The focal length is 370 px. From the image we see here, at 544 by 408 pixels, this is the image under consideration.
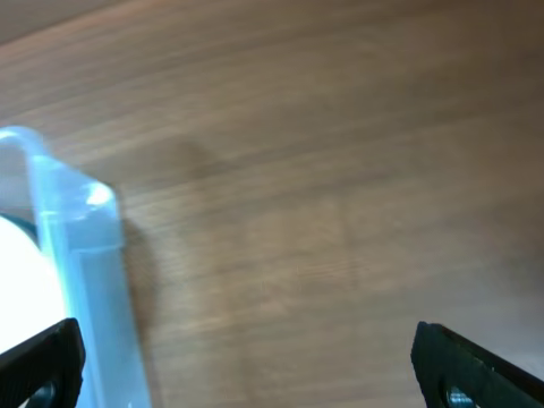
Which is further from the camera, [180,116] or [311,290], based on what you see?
[180,116]

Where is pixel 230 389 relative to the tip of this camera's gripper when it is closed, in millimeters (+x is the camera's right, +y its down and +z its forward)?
(-36, 145, 260)

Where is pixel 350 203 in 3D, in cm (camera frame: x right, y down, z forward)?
(7.7, -0.1, 36.4)

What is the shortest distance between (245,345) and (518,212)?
286 millimetres

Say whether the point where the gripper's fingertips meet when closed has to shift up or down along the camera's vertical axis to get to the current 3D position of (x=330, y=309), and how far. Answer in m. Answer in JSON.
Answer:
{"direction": "down", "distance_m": 0.067}

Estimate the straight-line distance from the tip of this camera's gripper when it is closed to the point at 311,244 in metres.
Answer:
0.272

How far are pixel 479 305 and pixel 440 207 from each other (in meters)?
0.095

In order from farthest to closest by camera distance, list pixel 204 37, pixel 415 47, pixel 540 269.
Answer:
pixel 204 37 > pixel 415 47 > pixel 540 269

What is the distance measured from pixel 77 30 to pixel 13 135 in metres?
0.227

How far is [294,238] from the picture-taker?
0.366m

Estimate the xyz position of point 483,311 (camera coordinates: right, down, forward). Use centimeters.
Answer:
(19.2, 9.8, 34.1)

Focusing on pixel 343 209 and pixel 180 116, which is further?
pixel 180 116

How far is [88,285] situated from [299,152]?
0.749ft

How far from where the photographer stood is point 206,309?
0.366 metres

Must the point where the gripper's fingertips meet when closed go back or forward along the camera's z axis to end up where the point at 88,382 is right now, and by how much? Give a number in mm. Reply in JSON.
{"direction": "forward", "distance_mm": 150}

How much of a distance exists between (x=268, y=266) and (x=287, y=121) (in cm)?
14.9

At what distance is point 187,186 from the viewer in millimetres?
384

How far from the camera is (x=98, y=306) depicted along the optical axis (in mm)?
303

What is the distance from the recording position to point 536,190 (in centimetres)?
34.9

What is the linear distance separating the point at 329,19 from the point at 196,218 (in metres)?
0.252

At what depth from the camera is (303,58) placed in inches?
15.26

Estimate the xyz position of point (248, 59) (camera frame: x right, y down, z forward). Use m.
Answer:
(-0.025, -0.155, 0.394)

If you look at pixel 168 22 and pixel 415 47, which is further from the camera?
pixel 168 22

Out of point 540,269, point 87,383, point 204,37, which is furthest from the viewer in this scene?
point 204,37

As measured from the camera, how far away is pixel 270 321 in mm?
359

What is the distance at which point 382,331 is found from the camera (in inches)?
13.67

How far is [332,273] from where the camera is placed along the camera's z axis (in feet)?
1.175
